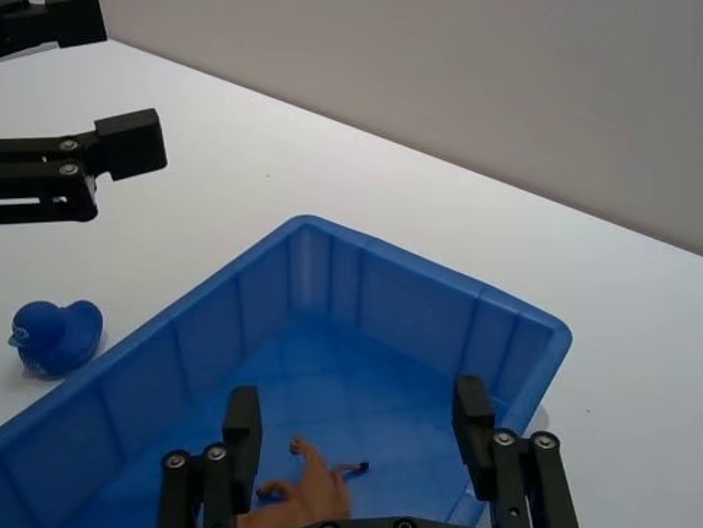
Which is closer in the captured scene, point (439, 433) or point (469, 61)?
point (439, 433)

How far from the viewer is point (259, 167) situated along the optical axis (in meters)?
0.556

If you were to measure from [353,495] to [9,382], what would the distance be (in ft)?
0.718

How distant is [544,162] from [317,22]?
0.914 feet

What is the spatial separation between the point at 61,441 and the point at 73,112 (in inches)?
19.34

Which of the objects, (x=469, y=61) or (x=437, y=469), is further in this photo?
(x=469, y=61)

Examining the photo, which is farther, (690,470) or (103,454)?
(690,470)

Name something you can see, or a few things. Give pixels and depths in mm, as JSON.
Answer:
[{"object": "brown animal", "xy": [307, 494], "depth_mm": 256}, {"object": "box wall", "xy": [401, 300], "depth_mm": 342}]

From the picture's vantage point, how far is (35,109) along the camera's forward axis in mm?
629

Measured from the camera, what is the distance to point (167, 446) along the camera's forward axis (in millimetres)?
300

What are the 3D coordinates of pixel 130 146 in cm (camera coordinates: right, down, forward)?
(-6.5, -3.5, 16.6)

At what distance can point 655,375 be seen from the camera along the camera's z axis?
366mm

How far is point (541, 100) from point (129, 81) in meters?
0.493

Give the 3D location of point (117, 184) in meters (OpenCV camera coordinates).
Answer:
(-0.216, -0.074, 0.520)

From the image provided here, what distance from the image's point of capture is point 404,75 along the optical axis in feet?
1.871

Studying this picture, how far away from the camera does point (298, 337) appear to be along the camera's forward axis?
369mm

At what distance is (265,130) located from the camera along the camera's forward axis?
0.618 metres

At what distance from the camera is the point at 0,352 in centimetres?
35.7
